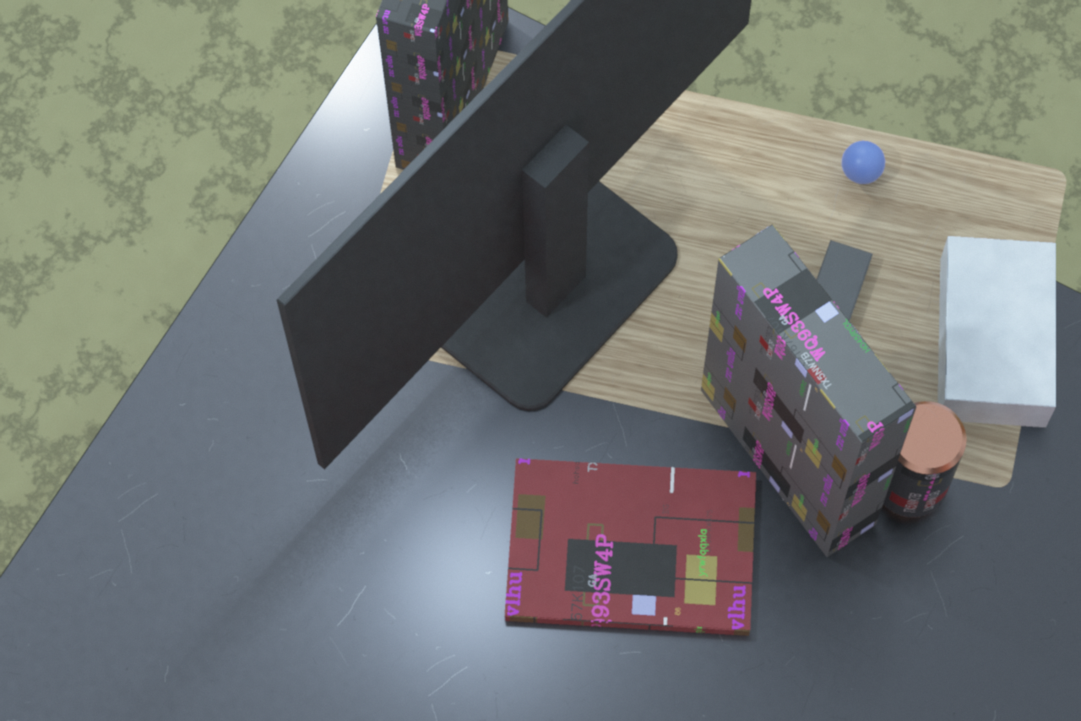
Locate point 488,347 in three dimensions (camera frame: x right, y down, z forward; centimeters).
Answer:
(-4.7, -1.2, 237.5)

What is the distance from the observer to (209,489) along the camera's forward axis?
2336 millimetres

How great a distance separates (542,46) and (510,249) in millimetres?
299

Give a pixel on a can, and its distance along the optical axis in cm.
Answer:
(926, 461), 221.1 cm

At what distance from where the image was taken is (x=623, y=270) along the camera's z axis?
2402 millimetres

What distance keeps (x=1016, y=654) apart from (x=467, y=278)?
0.578 m

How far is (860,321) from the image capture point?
2392 mm

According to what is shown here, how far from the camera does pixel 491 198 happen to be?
83.87 inches

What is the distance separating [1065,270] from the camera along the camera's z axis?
317.1 centimetres

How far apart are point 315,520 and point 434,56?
1.398ft

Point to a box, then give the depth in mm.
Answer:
[802, 390], 2098 mm

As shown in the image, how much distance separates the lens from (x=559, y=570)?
90.15 inches

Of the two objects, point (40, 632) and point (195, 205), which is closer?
point (40, 632)

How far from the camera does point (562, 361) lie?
7.771 ft

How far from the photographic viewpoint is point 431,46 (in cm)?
220.9

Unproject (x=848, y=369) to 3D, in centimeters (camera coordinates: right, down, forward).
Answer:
(24.2, 0.7, 206.2)

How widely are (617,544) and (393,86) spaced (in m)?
0.448

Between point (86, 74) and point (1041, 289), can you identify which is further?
point (86, 74)
